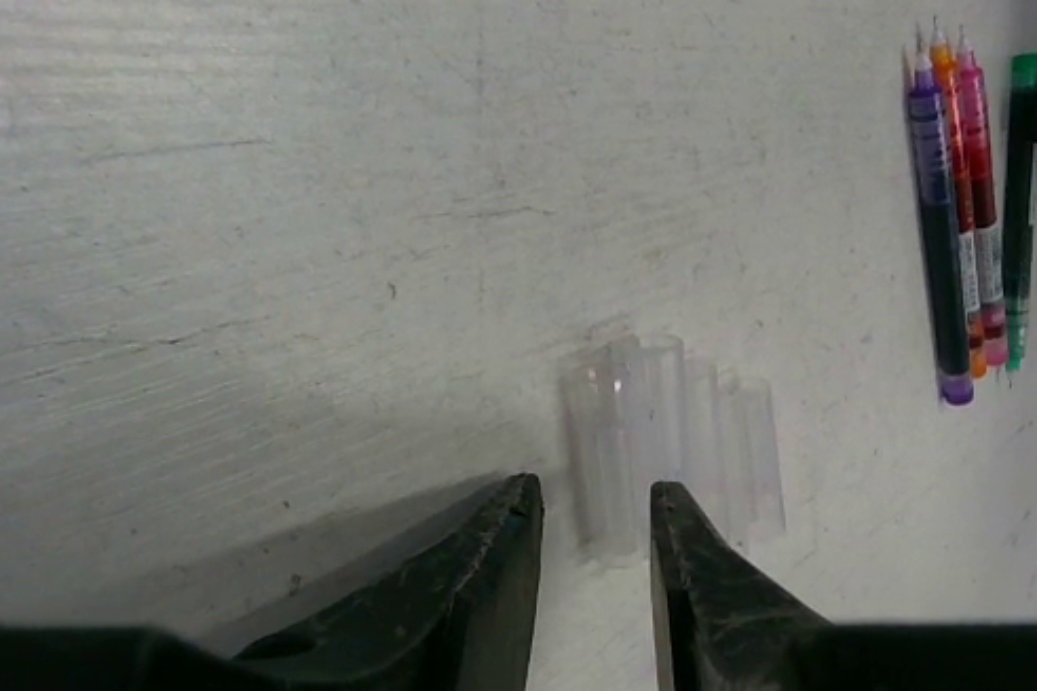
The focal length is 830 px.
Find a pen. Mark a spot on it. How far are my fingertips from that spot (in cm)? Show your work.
Where the fingertips would meet: pixel (592, 499), depth ≈ 14.9 cm
Pen: pixel (921, 100), depth ≈ 23.1 cm
Forward = object depth − fingertip depth = 23.1 − 14.9 = 8.2 cm
Right of the fingertips ≈ 8.9 cm
Down from the fingertips ≈ -10.2 cm
Total distance = √(forward² + right² + down²) = √(8.2² + 8.9² + (-10.2)²) = 15.8 cm
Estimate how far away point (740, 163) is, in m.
0.183
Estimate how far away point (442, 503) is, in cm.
13.9
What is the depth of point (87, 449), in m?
0.099
